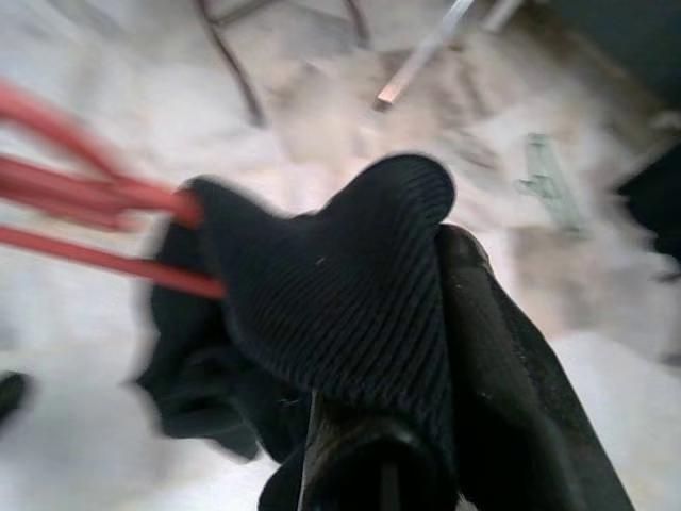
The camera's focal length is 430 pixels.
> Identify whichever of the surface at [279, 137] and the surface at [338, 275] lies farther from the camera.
surface at [279, 137]
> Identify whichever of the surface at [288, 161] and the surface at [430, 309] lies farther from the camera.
surface at [288, 161]
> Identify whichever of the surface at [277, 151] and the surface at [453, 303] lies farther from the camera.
surface at [277, 151]
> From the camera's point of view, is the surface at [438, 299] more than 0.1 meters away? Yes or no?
No.
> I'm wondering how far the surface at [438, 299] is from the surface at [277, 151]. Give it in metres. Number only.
1.001
